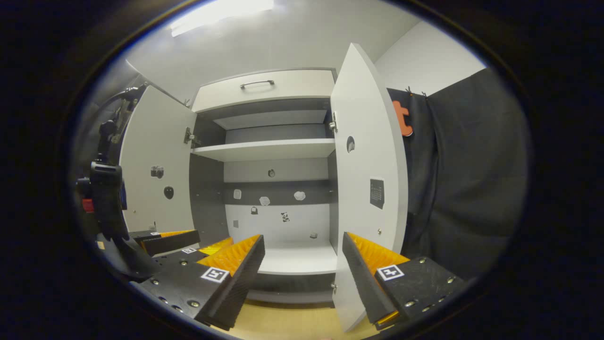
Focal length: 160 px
* **Euclidean the surface at (198,134)–the surface at (415,249):** 122.1 cm
* **greater camera distance (the surface at (395,157), the surface at (415,249)):** the surface at (415,249)
* **the surface at (330,89) distance from viewpoint:** 38.3 cm
* **range to the surface at (210,200):** 52.1 cm
* **the surface at (236,235) camera distance:** 63.8 cm
* **more distant of the surface at (279,206) / the surface at (198,134):** the surface at (279,206)
* **distance from the surface at (395,157) to the surface at (236,235):** 75.0 cm
